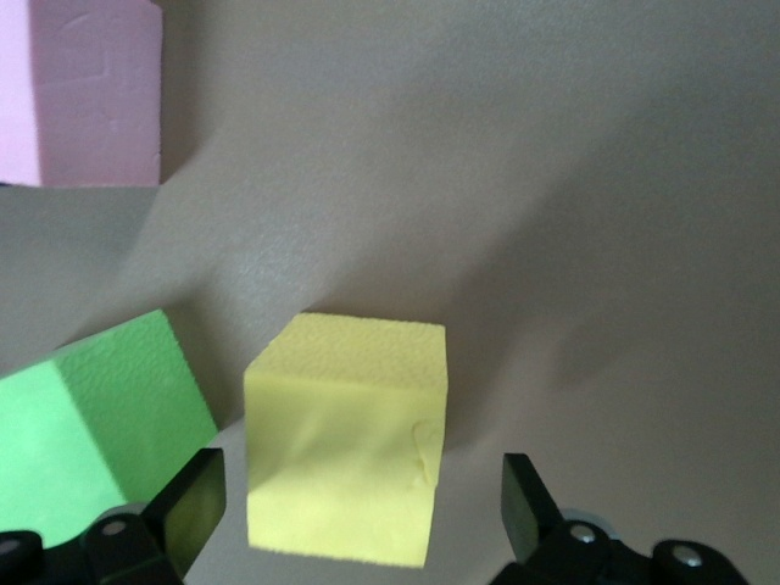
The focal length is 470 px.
**Question:** Which edge of the image, right or left, is the pink block at x=79, y=60 closer to than the gripper is?
**Answer:** left

**Question:** Which side of the green block at x=106, y=417, right or left from the camera's view, can a gripper come in from sideways with no risk of bumping the yellow block at x=345, y=390?
**Answer:** left

**Question:** If I put my fingers on the right side of the green block at x=106, y=417, from the camera's view, are they between the green block at x=106, y=417 and the yellow block at x=345, y=390?
**Answer:** yes

**Question:** Sweeping a ruler's edge top-to-bottom across the picture, which object does it meet first, the pink block at x=79, y=60 or the green block at x=106, y=417?
**Answer:** the pink block

